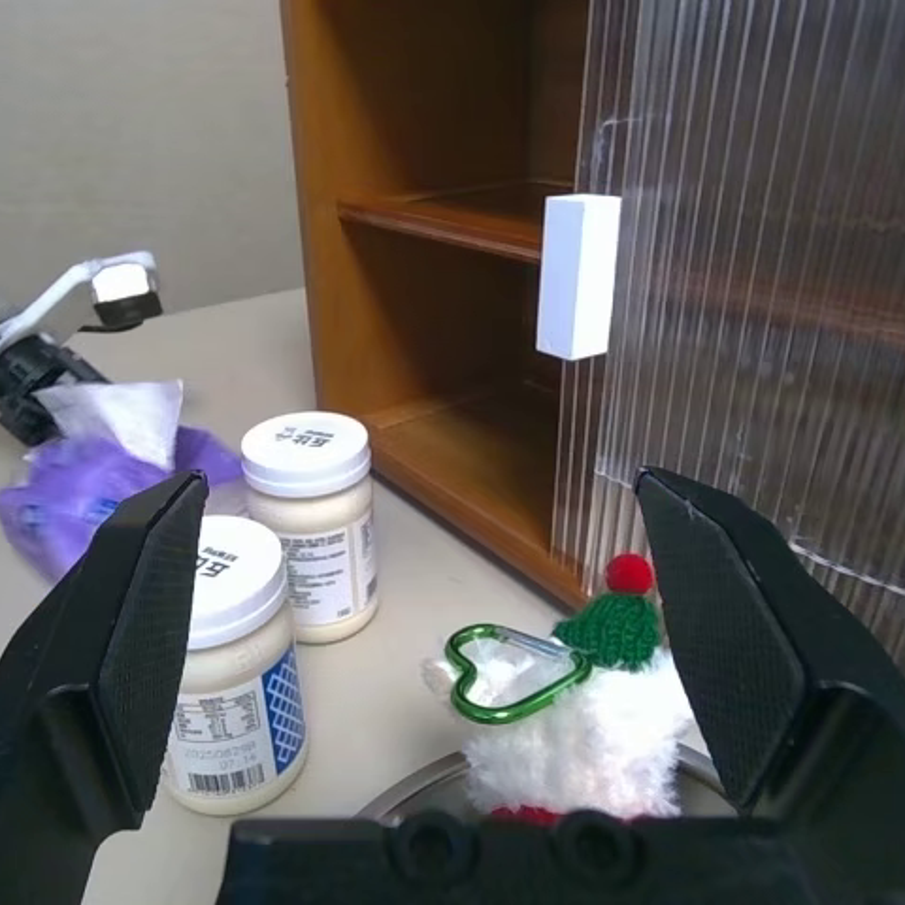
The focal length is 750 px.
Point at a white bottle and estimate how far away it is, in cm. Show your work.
Pixel: (240, 740)
Opposite edges: (226, 815), (271, 534)
Size in pixels = sqrt((271 - 226)**2 + (815 - 534)**2) = 285 px
Actual size ~ 9.4 cm
Depth = focal length * actual size / size in pixels = 750 * 9.4 / 285 = 24.7 cm
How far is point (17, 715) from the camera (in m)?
0.064
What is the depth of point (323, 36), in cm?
36.5
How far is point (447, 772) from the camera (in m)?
0.217
